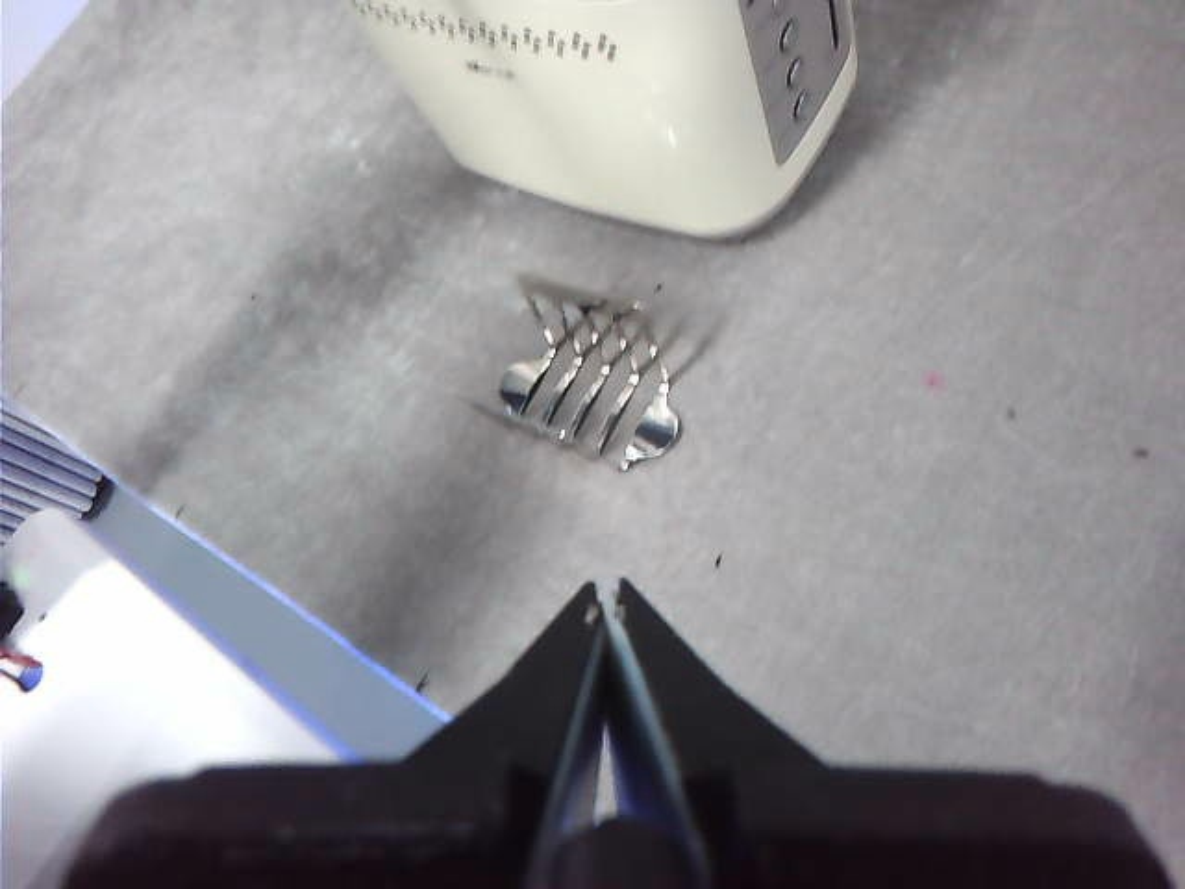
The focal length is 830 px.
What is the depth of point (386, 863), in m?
0.053
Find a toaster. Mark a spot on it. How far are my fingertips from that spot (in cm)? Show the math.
Where the fingertips would meet: at (613, 641), depth: about 12.3 cm
Toaster: at (680, 115), depth: about 37.5 cm
Ahead = object depth - fingertip depth = 37.5 - 12.3 = 25.2 cm
Right of the fingertips: about 3.2 cm
Down from the fingertips: about -17.6 cm
Distance = sqrt(ahead^2 + right^2 + down^2) = sqrt(25.2^2 + 3.2^2 + (-17.6)^2) = 30.9 cm
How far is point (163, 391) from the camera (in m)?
0.577
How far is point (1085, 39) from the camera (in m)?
0.446
